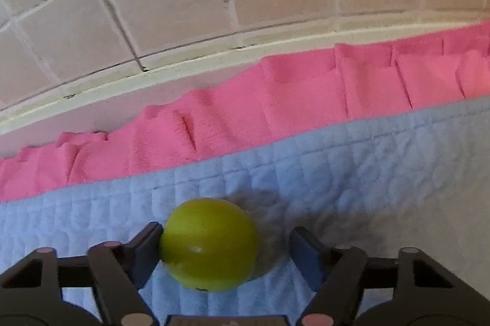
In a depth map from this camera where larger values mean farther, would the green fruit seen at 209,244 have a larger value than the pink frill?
no
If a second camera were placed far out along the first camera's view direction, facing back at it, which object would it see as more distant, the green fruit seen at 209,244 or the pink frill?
the green fruit
